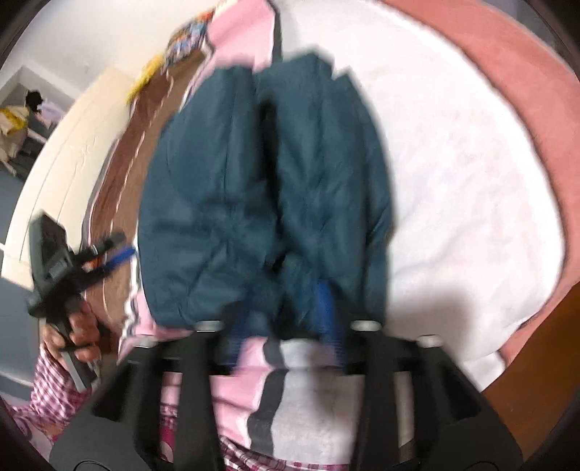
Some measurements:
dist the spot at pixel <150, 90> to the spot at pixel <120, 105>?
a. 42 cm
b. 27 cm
a
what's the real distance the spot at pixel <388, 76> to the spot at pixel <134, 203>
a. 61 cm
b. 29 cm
a
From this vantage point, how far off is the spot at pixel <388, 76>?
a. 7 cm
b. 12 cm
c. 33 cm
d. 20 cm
d
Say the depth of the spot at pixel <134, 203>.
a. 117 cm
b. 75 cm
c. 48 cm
c
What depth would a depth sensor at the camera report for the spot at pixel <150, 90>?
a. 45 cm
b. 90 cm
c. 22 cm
b
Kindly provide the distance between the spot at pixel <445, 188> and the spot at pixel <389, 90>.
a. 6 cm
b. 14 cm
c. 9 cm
b
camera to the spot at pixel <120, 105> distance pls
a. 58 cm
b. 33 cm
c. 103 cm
c
